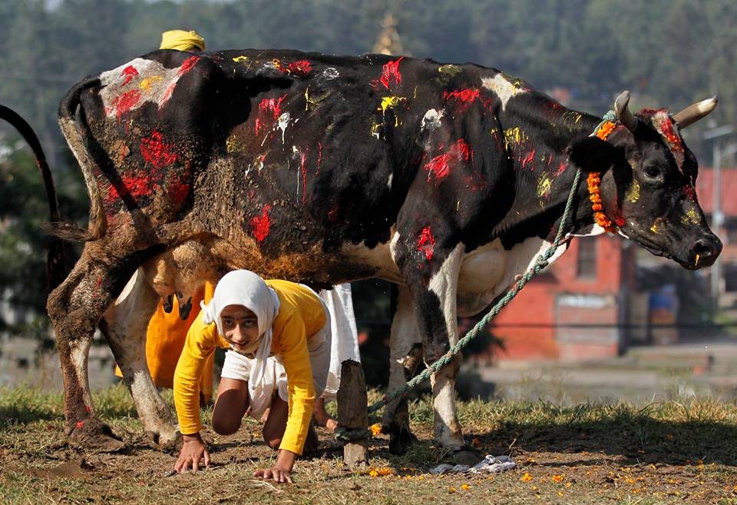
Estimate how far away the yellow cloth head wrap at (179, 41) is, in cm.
1610.9
